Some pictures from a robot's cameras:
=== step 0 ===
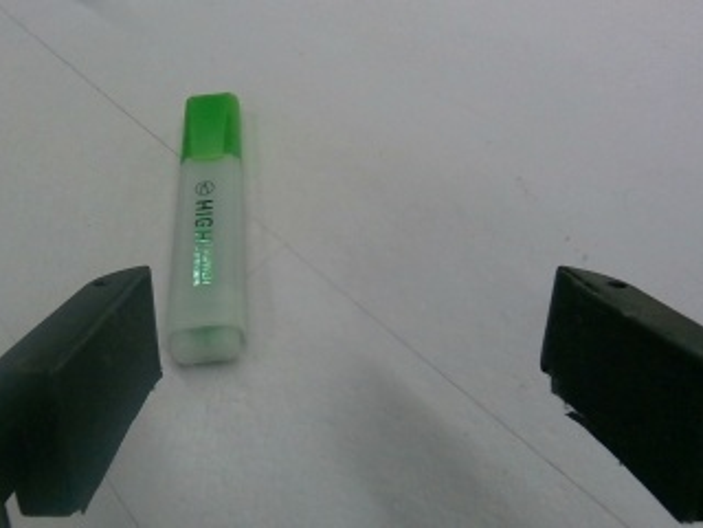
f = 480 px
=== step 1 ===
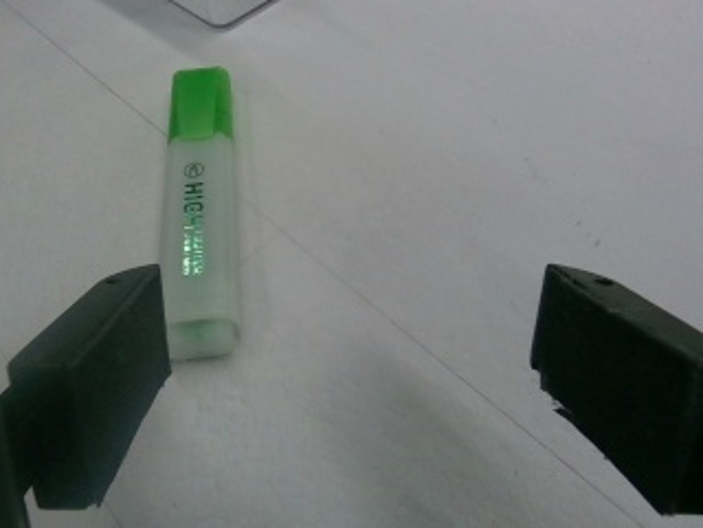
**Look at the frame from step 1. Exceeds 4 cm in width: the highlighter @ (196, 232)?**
no

